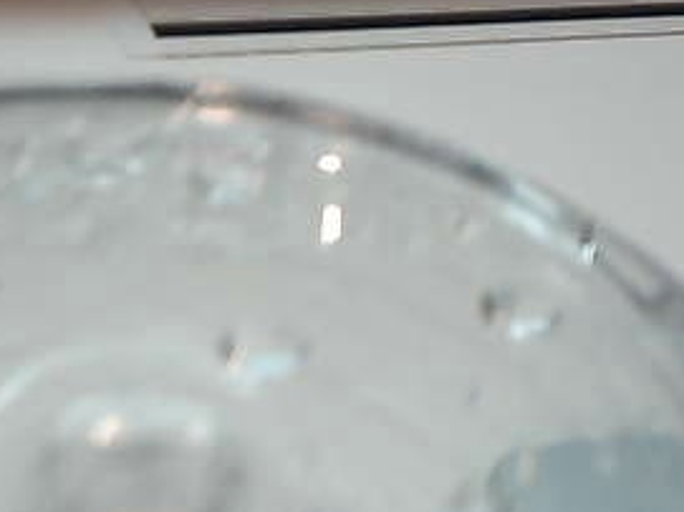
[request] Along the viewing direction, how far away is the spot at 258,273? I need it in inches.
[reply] Around 12.6 inches.
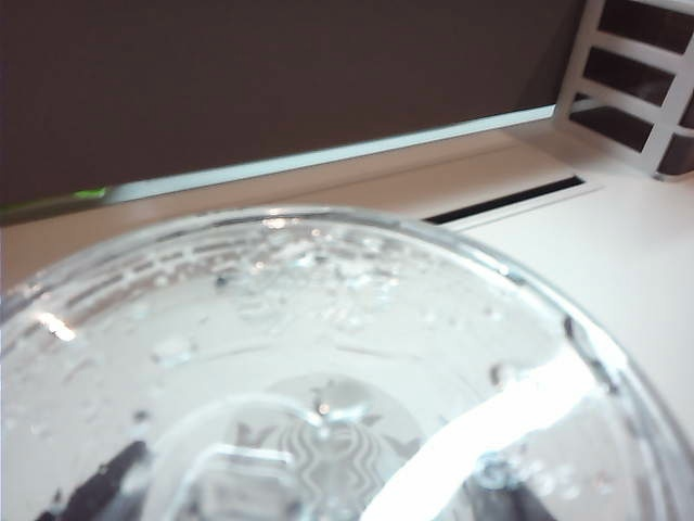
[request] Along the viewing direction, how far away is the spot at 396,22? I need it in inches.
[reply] Around 16.9 inches.
